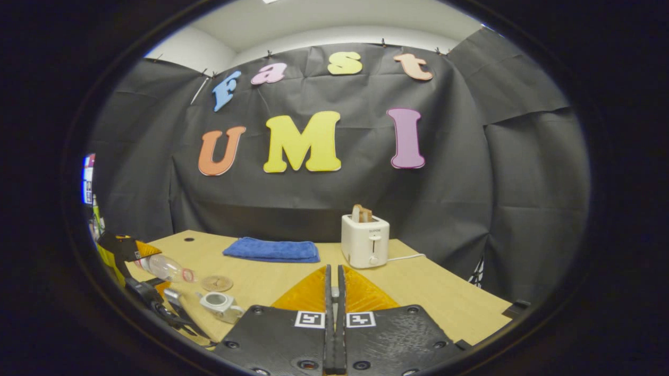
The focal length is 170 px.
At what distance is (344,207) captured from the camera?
70.0cm

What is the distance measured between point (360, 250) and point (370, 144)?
0.476m

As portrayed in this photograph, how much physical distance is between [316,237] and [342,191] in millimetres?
255

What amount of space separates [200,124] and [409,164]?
127.7cm

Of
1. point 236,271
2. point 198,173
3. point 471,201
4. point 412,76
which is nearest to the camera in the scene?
point 236,271

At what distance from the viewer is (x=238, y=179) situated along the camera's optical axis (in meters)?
0.731

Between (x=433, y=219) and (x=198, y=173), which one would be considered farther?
(x=198, y=173)

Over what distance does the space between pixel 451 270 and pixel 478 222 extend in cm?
26.8

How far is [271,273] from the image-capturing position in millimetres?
432

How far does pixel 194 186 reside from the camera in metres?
0.734

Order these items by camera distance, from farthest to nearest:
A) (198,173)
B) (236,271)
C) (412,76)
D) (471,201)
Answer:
1. (198,173)
2. (412,76)
3. (471,201)
4. (236,271)

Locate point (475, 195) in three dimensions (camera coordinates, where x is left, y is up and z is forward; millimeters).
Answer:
(-590, -34, 541)

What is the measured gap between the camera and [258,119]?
2.539 feet

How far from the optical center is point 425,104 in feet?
2.030

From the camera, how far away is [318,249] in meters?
0.648

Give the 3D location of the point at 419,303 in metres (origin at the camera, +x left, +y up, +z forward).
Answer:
(-0.182, -0.281, 0.253)

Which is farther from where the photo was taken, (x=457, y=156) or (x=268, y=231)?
(x=268, y=231)

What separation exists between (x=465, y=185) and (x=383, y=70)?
78.4 cm

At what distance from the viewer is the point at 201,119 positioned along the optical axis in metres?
0.815

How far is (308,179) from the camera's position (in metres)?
0.720

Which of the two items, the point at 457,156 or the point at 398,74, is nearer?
the point at 457,156

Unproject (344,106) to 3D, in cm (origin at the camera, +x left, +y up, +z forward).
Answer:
(-4.4, 43.8, 72.9)

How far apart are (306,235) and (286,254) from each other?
0.182 meters
